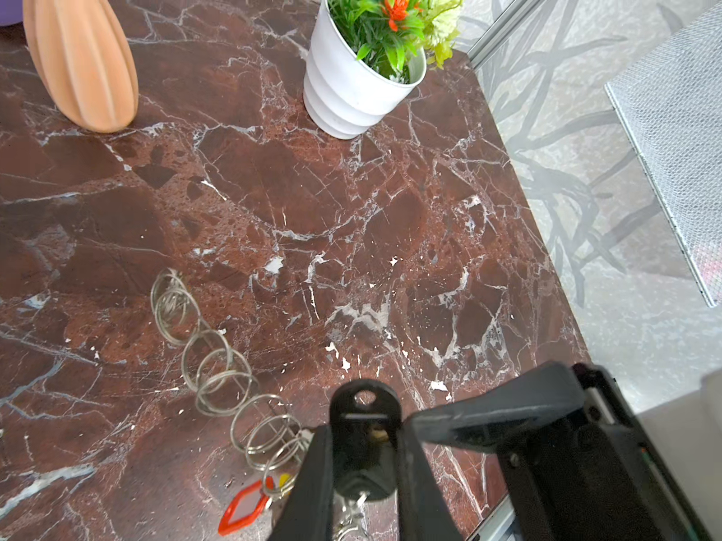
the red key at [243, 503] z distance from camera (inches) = 9.8
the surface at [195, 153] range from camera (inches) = 12.1
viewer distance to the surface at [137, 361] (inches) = 9.4
